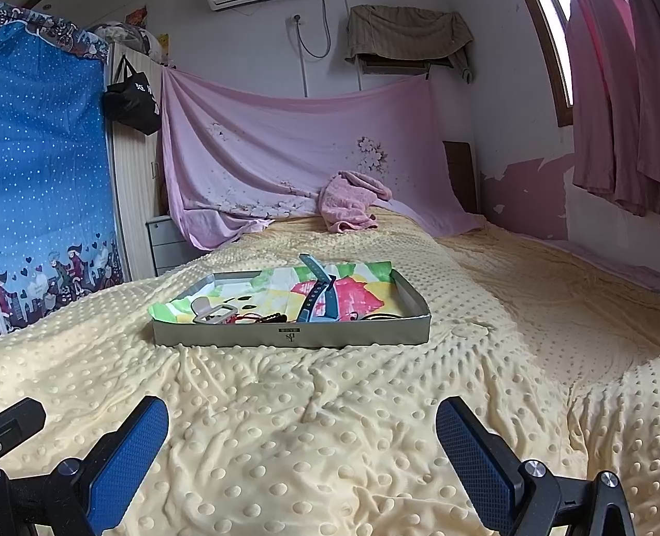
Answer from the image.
Camera distance of the tin tray seen at x=292, y=338? (Unit: cm) Answer: 34.9 centimetres
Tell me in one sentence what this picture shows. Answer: A bedroom is seen from behind a gripper with blue pads, with an open shallow tray of small items resting on a cream bedspread and a pink sheet hanging at the back.
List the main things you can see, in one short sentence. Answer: I can see a bed with a cream dimpled cover, a shallow grey tray of small items, pink and blue cloths, a black bag, a window with a pink curtain, and blue-padded gripper fingers.
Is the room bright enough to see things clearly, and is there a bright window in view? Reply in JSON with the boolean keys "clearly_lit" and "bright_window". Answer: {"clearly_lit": true, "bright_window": true}
